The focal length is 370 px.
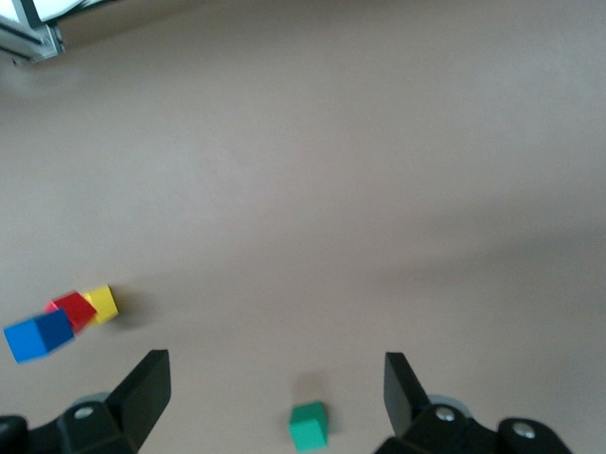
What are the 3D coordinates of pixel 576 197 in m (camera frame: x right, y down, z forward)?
(0.382, -0.044, 0.512)

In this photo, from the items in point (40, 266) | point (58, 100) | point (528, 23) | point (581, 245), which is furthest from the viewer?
point (40, 266)

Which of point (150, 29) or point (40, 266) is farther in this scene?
point (40, 266)

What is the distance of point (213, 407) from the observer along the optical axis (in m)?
0.619

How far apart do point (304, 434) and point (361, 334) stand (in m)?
0.176

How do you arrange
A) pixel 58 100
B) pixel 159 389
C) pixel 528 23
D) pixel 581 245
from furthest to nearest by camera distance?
pixel 58 100 → pixel 581 245 → pixel 528 23 → pixel 159 389

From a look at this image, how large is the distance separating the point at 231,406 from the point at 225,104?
1.607 feet

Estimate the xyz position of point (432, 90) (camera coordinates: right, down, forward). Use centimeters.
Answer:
(17.7, -19.3, 50.9)

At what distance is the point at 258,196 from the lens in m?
0.556

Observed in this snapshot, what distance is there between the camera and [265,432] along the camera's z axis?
2.023 ft

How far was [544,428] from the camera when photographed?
0.097 meters

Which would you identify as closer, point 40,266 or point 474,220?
point 474,220

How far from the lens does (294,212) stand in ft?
1.818

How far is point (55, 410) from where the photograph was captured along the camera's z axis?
25.62 inches

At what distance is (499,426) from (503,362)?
0.545 metres

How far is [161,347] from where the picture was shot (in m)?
0.611

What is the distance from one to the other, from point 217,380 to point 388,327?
0.976 feet

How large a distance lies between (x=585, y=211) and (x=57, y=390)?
0.903m

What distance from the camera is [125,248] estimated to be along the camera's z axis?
0.590m

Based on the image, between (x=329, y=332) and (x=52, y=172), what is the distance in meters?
0.512

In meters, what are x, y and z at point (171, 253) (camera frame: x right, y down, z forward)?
(-0.213, 0.039, 0.584)

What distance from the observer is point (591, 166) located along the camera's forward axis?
1.654 feet

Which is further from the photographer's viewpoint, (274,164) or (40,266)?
(40,266)
